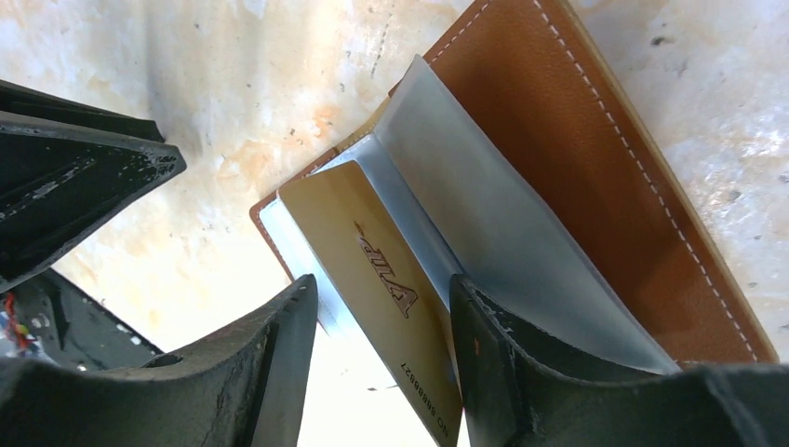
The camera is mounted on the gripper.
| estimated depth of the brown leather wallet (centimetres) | 12 |
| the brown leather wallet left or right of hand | right |
